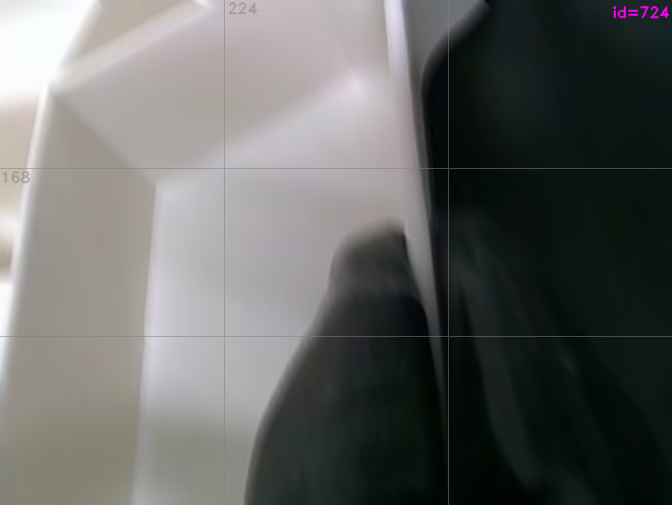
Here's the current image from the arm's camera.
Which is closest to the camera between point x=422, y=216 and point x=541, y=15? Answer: point x=422, y=216
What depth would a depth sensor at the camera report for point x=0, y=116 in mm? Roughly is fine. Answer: 136
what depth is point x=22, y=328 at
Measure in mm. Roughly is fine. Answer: 114
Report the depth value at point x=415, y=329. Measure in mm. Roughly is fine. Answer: 68
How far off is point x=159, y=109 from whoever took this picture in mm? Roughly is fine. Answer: 132
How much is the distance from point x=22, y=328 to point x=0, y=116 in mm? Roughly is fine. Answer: 45
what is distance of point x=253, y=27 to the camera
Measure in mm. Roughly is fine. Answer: 121
